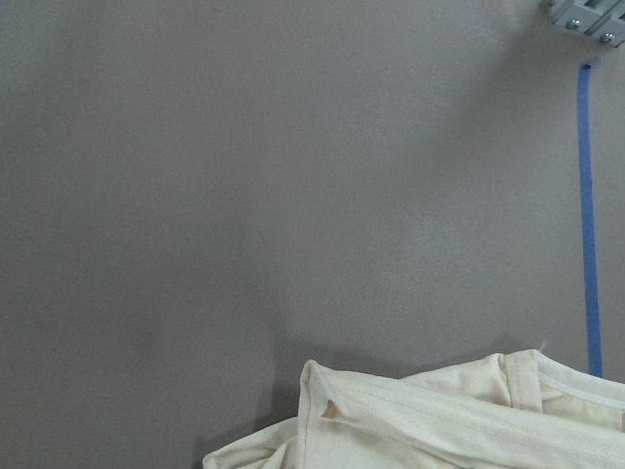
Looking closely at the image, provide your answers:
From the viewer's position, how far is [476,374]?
10.32 inches

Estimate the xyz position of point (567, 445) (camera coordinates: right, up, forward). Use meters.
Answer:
(0.144, -0.119, 0.260)

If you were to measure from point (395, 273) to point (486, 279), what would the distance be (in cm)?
6.1

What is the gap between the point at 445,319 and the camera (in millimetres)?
270

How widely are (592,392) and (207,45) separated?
12.42 inches

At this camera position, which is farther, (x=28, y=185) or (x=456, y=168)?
(x=456, y=168)

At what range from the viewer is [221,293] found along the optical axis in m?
0.243

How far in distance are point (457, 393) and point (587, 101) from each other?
0.254m

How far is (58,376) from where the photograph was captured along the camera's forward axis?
213mm

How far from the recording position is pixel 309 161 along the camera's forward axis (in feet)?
0.921

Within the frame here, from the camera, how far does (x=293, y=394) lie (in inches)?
9.31

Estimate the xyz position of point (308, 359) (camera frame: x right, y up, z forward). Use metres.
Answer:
(-0.002, -0.066, 0.243)

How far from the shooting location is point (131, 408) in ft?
0.709

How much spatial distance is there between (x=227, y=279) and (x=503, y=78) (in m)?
0.252

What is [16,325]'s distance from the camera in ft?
0.705

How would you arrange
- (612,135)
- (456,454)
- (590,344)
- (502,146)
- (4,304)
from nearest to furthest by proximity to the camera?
(4,304)
(456,454)
(590,344)
(502,146)
(612,135)

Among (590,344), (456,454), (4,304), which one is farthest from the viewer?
(590,344)

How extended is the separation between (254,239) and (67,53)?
5.94 inches

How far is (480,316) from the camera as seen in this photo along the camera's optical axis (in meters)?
0.277

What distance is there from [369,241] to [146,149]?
0.137 meters

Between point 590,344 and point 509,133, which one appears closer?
point 590,344

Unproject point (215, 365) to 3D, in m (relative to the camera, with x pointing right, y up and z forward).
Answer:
(-0.048, -0.065, 0.231)

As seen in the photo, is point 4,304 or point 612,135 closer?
point 4,304
